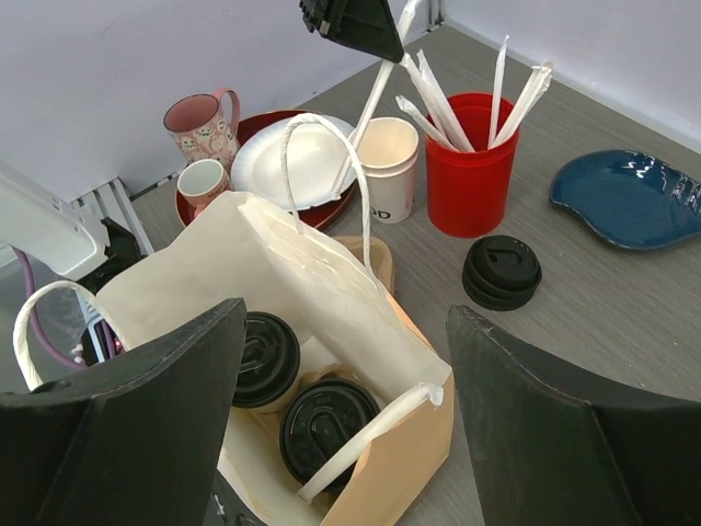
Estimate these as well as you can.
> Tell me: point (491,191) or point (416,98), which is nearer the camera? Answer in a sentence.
Point (491,191) is the nearer one.
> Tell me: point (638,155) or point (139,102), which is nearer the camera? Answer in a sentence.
Point (638,155) is the nearer one.
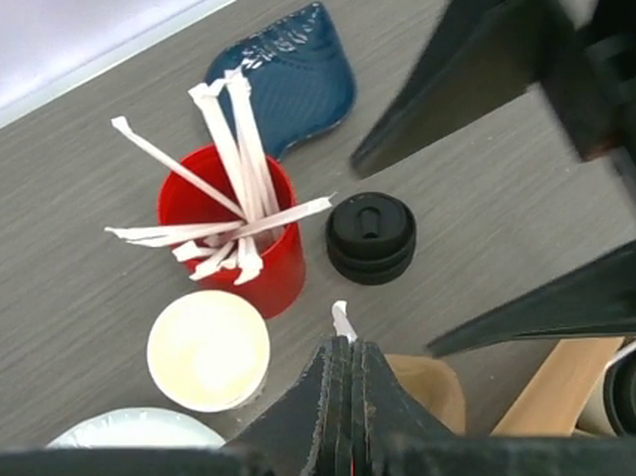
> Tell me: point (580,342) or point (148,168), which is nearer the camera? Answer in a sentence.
Point (580,342) is the nearer one.
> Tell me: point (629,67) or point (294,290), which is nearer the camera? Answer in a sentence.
Point (629,67) is the nearer one.
